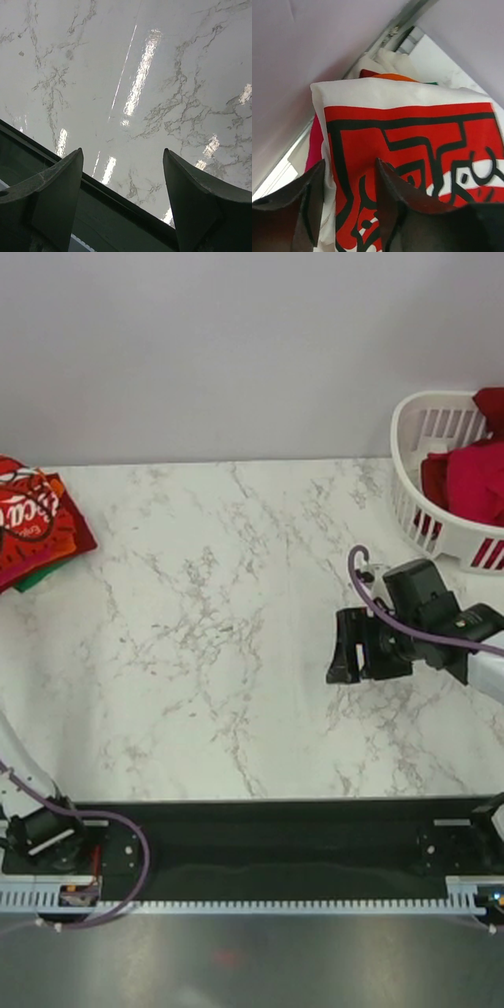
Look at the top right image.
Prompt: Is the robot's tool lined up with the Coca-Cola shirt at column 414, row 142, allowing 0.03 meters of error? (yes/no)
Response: No.

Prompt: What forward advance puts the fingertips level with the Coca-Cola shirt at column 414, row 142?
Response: Looks like 0.019 meters.

